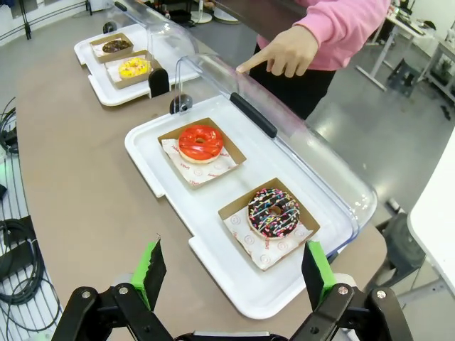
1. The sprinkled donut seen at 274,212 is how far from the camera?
45.0 centimeters
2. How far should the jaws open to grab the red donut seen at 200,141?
9.0 centimeters
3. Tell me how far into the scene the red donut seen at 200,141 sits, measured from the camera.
52.9 centimeters
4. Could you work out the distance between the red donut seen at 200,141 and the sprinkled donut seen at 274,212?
21.1 centimeters
